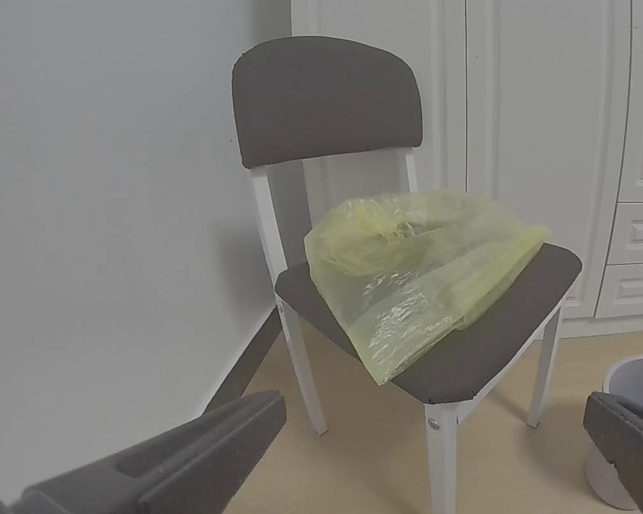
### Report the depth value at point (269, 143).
498 mm.

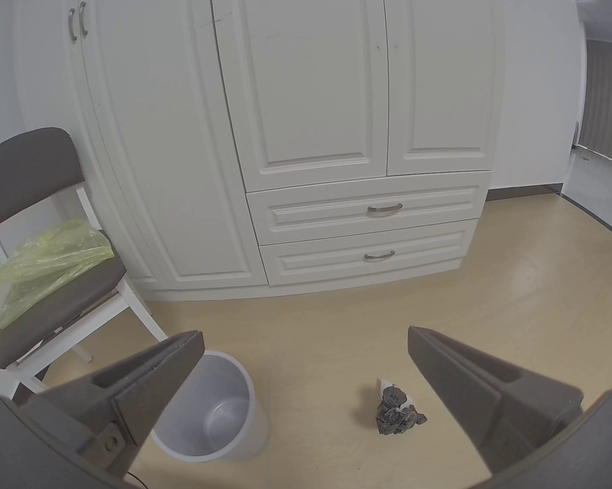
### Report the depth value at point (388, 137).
524 mm.

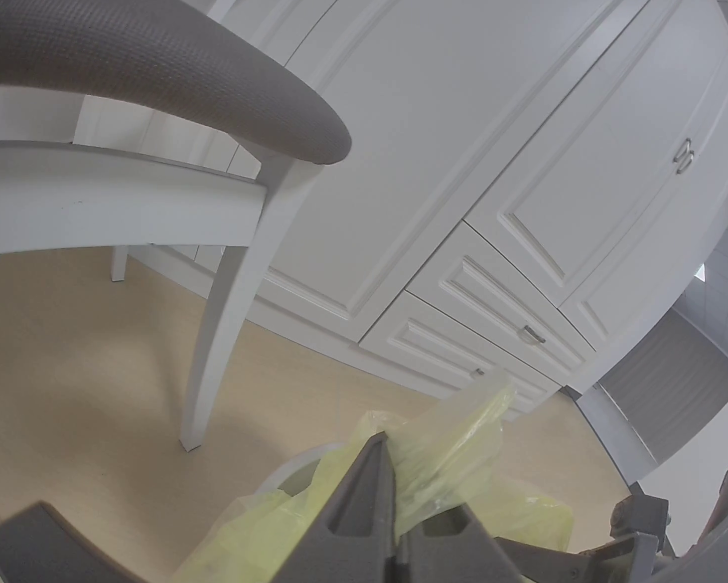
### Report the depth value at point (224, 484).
291 mm.

